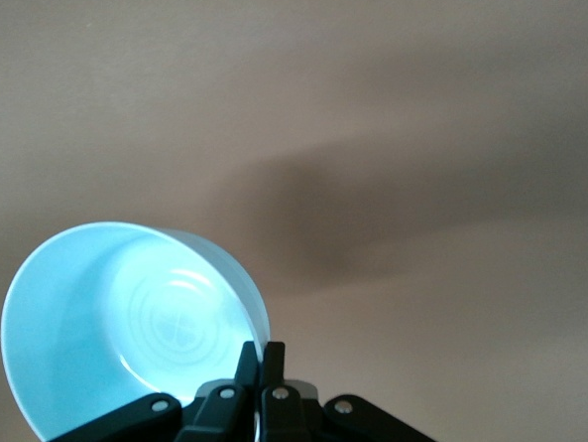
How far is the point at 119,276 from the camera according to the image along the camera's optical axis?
0.186 meters

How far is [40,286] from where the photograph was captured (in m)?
0.161

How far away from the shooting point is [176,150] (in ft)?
0.982

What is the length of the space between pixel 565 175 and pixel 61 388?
1.126 feet

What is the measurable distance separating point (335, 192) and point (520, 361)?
234 millimetres

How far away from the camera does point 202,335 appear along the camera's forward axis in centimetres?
18.9

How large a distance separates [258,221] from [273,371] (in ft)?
0.630

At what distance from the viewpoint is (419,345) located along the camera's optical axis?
0.350 metres

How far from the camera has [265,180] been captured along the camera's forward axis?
0.302 meters

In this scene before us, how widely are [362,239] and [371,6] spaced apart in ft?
0.553

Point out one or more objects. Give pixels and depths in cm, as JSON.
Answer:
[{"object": "bowl", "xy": [121, 324], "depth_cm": 19.0}]

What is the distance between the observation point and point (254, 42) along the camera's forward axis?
267 millimetres

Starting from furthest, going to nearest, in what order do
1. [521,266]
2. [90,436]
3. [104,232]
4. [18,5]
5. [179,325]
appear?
[521,266] > [18,5] > [179,325] > [104,232] > [90,436]

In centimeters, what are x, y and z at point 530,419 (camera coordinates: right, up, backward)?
(23.3, -19.5, -37.3)

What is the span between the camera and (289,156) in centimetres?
29.4

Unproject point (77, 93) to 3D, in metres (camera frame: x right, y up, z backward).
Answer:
(-0.164, 0.096, -0.289)

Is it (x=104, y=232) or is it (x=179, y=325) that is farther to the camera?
(x=179, y=325)

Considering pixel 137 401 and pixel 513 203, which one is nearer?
pixel 137 401
